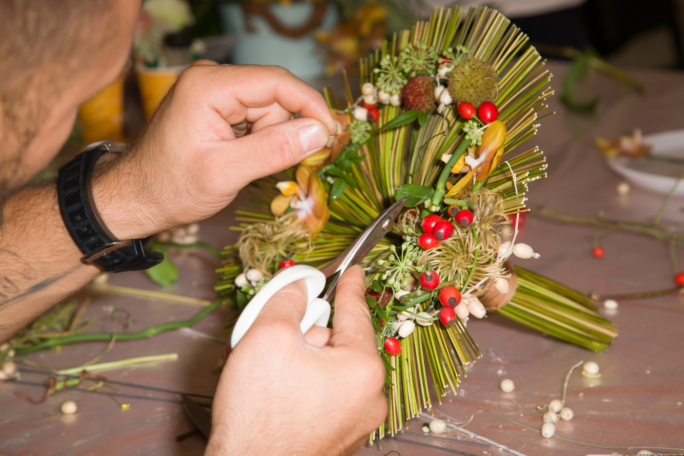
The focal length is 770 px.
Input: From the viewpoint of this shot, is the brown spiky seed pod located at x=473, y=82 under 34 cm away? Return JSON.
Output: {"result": false}
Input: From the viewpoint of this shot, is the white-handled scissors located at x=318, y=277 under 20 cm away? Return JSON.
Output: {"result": false}
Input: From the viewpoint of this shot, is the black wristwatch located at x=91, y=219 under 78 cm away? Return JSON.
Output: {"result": true}
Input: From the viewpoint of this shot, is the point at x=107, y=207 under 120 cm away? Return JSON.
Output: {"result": true}
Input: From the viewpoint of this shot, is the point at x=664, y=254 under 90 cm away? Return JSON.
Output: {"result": true}
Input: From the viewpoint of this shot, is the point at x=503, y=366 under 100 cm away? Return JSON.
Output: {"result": true}
